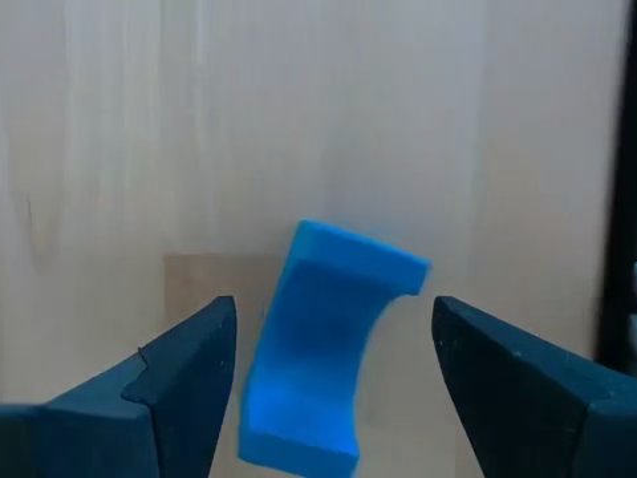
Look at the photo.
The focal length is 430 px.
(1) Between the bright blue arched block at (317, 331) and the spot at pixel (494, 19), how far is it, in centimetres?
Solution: Roughly 11.3 centimetres
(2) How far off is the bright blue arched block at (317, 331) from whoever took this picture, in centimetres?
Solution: Roughly 11.8 centimetres
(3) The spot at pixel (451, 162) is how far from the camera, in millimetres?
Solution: Roughly 142 millimetres
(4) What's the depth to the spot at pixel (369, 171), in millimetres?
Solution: Roughly 137 millimetres
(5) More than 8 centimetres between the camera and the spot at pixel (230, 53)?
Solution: Yes
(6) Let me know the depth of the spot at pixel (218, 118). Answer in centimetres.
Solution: Roughly 12.5 centimetres
